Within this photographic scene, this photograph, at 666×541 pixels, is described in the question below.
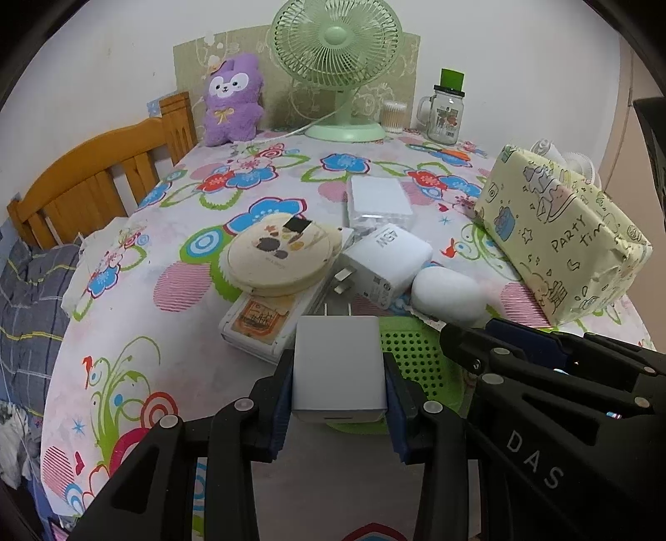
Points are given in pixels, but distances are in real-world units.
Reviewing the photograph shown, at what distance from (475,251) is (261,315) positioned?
0.655 ft

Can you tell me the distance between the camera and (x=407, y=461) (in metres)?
0.063

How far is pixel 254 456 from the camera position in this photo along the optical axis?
0.209 ft

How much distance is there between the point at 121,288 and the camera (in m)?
0.177

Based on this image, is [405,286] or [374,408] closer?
[374,408]

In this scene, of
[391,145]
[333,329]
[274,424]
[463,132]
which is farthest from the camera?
[463,132]

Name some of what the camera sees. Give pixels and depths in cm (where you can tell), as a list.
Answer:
- clear case (379, 199)
- green fan (337, 66)
- glass jar mug (447, 108)
- purple plush toy (232, 100): 37.9 cm
- flowered tablecloth (133, 316): 15.9 cm
- white plug charger (338, 366): 10.2 cm

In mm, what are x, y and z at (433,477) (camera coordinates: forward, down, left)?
(48, 47, -24)

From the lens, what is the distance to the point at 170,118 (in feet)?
1.318

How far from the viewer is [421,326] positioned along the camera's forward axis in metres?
0.154

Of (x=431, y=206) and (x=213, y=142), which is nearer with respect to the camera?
(x=431, y=206)

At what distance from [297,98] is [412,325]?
1.965ft

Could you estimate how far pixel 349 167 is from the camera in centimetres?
33.4

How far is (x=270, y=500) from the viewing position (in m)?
0.092

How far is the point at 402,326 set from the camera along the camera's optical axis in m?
0.154

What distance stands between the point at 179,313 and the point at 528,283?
0.960 ft

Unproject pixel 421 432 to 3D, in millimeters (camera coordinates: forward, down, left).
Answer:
(69, 45, -27)

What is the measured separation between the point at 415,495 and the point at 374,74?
0.525m
